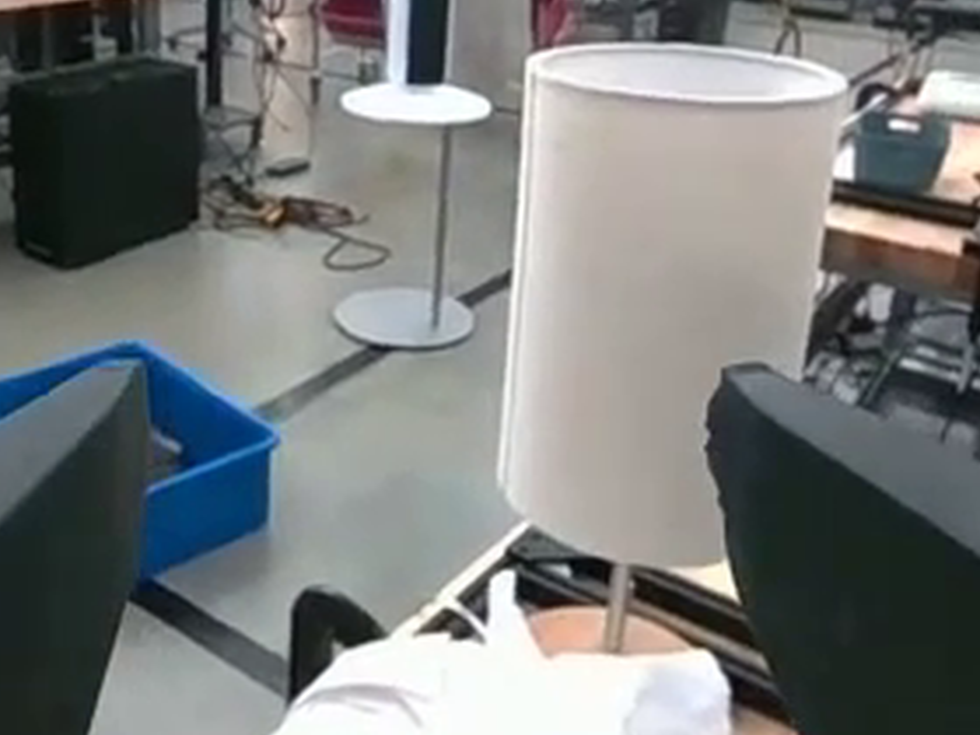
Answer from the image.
Prompt: how wide would u say the white cylinder is
Response: Approximately 14.1 centimeters.

